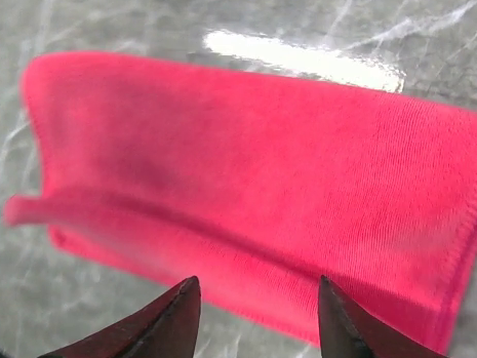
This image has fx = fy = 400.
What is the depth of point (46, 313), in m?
0.36
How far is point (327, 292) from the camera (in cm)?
12.7
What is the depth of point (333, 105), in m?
0.20
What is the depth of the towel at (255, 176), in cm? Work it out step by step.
Real size ≈ 14.2 cm
Edge pixels: (231, 311), (273, 76)
Size in pixels = √((273 − 231)² + (311 − 76)²) = 239 px
Depth = focal length × real size ÷ size in pixels = 400 × 14.2 ÷ 239 = 23.8 cm
